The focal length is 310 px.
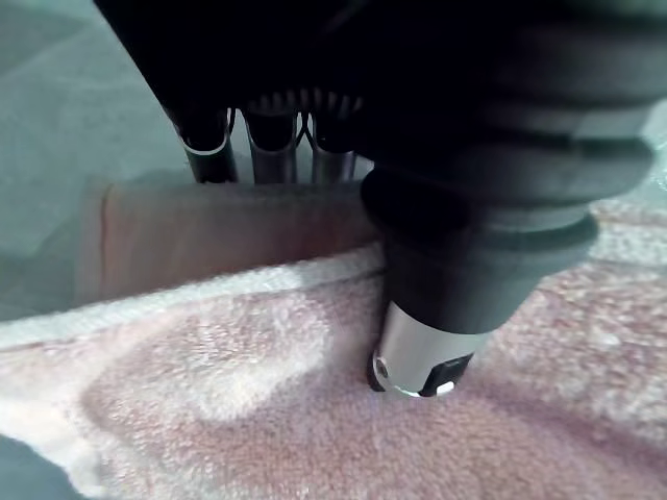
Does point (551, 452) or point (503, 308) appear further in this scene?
point (551, 452)

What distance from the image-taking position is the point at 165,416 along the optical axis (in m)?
0.11

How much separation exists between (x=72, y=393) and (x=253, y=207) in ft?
0.32

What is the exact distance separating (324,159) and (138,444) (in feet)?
0.40

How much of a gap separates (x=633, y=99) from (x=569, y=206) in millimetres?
22

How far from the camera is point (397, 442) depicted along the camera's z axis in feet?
0.36

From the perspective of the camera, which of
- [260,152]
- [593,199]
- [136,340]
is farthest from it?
[260,152]

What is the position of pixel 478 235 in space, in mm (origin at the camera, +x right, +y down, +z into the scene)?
(27, -5, 63)

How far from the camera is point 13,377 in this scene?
10.5 cm

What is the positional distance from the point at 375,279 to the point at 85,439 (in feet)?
0.40

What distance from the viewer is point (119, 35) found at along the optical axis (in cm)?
7.0

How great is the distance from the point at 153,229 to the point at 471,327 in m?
0.15

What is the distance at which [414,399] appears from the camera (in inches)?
4.39

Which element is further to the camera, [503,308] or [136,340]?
[136,340]

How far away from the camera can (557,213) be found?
0.206 ft

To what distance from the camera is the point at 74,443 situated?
114mm

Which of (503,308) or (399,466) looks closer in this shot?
(503,308)

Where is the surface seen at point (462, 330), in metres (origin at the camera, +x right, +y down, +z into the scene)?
(0.030, 0.017, 0.077)

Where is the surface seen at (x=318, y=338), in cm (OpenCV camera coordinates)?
(-0.8, 2.5, 10.1)

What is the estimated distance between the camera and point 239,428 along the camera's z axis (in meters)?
0.10

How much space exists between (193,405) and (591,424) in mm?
137

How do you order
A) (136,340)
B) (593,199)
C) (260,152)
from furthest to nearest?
(260,152) → (136,340) → (593,199)

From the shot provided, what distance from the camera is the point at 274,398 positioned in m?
0.11
